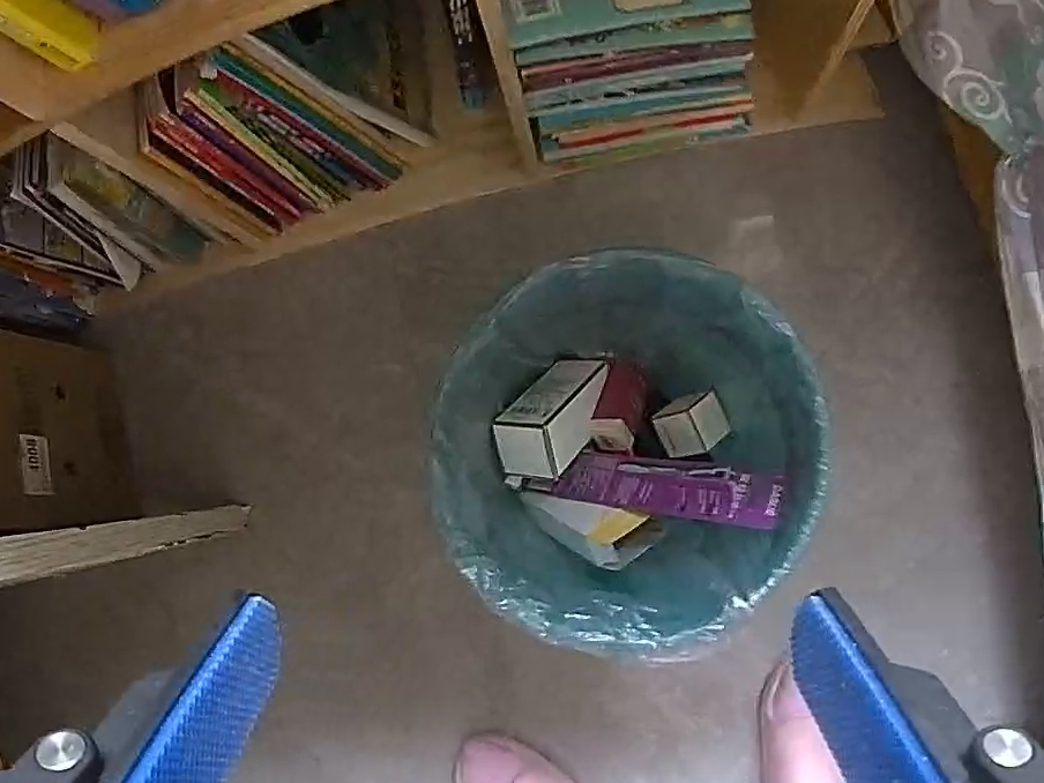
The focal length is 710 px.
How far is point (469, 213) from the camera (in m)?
0.71
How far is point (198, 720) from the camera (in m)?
0.08
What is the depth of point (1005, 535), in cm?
64.4
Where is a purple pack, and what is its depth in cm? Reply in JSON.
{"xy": [670, 489], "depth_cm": 49.8}
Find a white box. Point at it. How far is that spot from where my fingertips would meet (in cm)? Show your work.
Where the fingertips would meet: pixel (533, 609), depth ≈ 13.1 cm
White box: pixel (542, 432), depth ≈ 52.5 cm
Forward = object depth - fingertip depth = 52.5 - 13.1 = 39.4 cm
Right of the fingertips ≈ 0.6 cm
Down from the fingertips ≈ -2.8 cm
Distance = √(forward² + right² + down²) = √(39.4² + 0.6² + (-2.8)²) = 39.5 cm
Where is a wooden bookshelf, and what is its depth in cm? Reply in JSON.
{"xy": [805, 72], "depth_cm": 59.7}
